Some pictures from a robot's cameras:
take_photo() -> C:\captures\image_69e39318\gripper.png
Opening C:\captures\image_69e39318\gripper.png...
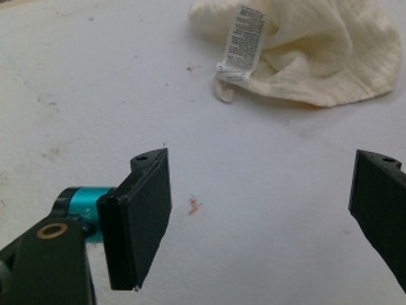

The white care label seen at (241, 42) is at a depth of 8.8 inches.
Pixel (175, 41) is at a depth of 11.5 inches.
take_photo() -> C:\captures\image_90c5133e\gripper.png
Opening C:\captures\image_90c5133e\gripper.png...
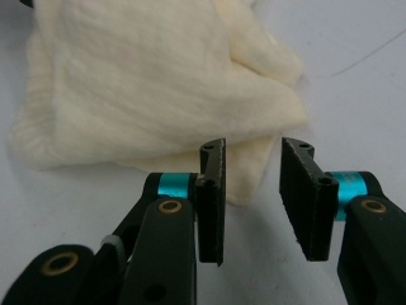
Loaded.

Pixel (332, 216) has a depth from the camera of 2.7 inches.
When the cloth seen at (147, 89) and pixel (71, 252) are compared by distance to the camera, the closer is pixel (71, 252).
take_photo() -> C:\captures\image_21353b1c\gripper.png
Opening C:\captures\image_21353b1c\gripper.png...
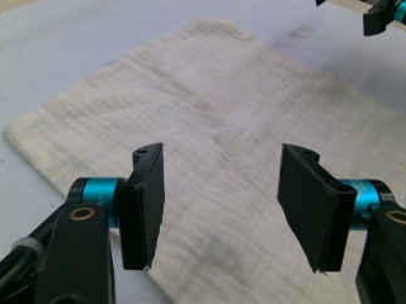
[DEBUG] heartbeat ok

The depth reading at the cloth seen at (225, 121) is 10.2 inches.
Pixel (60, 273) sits 2.0 inches from the camera.
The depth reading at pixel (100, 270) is 2.0 inches.
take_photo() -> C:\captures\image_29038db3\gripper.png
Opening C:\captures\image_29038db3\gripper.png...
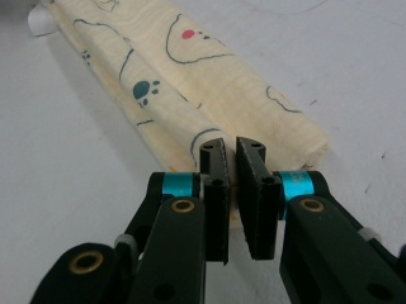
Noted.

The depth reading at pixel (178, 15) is 7.4 inches.
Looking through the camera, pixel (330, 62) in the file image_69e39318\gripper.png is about 8.6 inches away.
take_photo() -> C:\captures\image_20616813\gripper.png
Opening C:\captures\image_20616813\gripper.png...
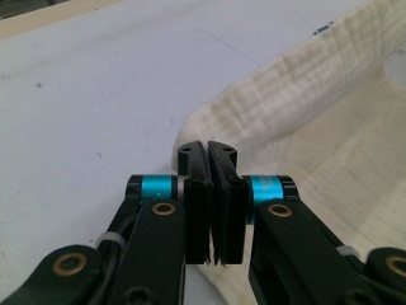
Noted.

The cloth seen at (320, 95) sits 7.7 inches from the camera.
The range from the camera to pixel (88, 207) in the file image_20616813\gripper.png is 6.9 inches.
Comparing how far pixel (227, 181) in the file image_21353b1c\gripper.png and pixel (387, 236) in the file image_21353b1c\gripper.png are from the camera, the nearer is pixel (387, 236) in the file image_21353b1c\gripper.png.
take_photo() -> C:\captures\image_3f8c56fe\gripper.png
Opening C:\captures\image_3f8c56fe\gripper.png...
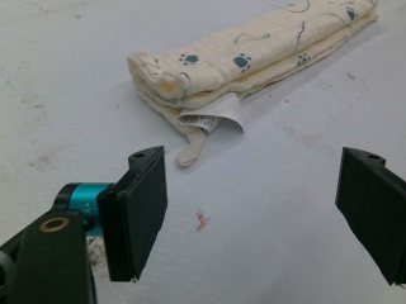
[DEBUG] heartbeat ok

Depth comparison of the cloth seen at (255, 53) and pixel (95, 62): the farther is pixel (95, 62).
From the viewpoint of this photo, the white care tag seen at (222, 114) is 7.3 inches away.
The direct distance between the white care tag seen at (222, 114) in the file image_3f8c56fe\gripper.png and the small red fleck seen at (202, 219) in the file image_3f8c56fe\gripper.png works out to 2.8 inches.
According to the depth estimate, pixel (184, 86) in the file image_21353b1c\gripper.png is 11.1 inches from the camera.
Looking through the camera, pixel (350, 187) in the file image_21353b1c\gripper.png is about 2.9 inches away.
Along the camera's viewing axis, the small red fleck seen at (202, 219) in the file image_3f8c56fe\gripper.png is 6.0 inches out.
